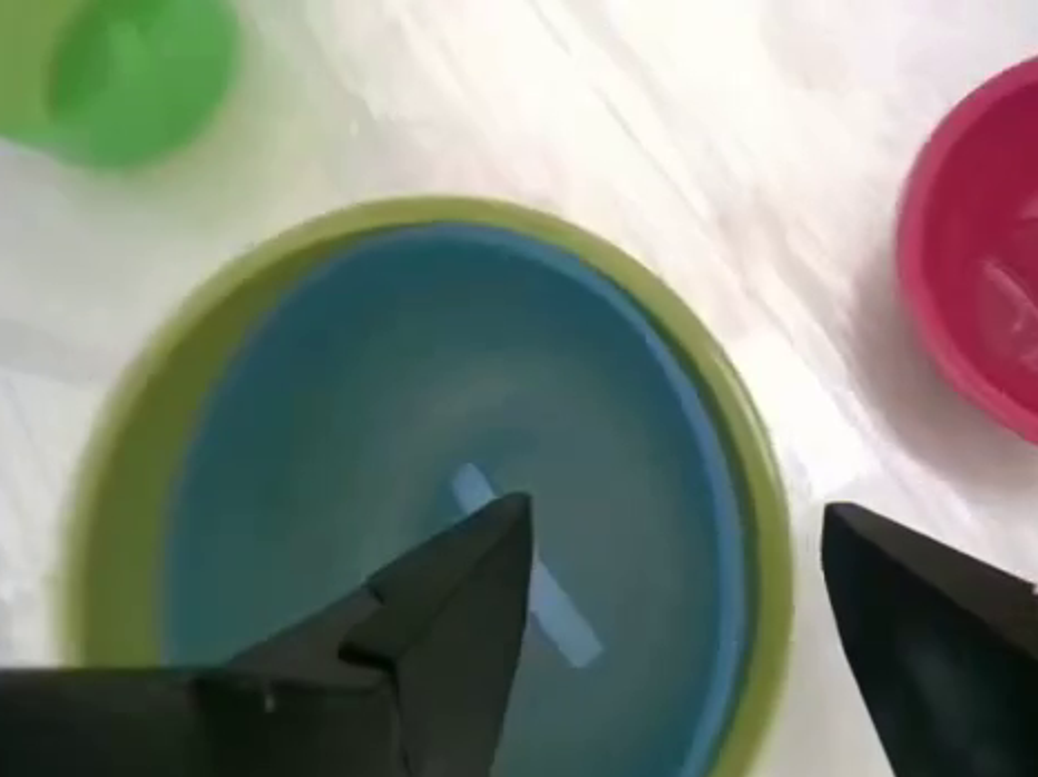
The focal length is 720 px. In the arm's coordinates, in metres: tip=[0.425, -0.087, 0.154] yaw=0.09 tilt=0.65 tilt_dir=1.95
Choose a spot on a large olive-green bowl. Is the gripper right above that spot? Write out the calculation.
Large olive-green bowl: pixel (110, 470)
Spot straight below the gripper: (727, 561)
Gap right in the image ≈ -0.157 m
Gap up in the image ≈ 0.020 m
Image right, in the arm's axes = (cos(yaw), sin(yaw)) = (cos(0.09), sin(0.09)) = (0.996, 0.090)
Image up, in the arm's axes = (-sin(yaw), cos(yaw)) = (-0.090, 0.996)
Move = gap right * image right + gap up * image up = -0.157 * (0.996, 0.090) + 0.020 * (-0.090, 0.996) = (-0.158, 0.006) m
New position = tip + move = (0.425, -0.087) + (-0.158, 0.006) = (0.267, -0.081) m
Length of the move = sqrt((-0.158)^2 + 0.006^2) = 0.158 m
Lined up (within 0.02 m)? 0.158 >= 0.02, so no
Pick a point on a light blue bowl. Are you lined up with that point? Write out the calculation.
Light blue bowl: pixel (457, 490)
Spot straight below the gripper: (727, 561)
Gap right in the image ≈ -0.082 m
Gap up in the image ≈ 0.020 m
Image right, in the arm's axes = (cos(yaw), sin(yaw)) = (cos(0.09), sin(0.09)) = (0.996, 0.090)
Image up, in the arm's axes = (-sin(yaw), cos(yaw)) = (-0.090, 0.996)
Move = gap right * image right + gap up * image up = -0.082 * (0.996, 0.090) + 0.020 * (-0.090, 0.996) = (-0.083, 0.013) m
New position = tip + move = (0.425, -0.087) + (-0.083, 0.013) = (0.342, -0.074) m
Length of the move = sqrt((-0.083)^2 + 0.013^2) = 0.084 m
Lined up (within 0.02 m)? 0.084 >= 0.02, so no
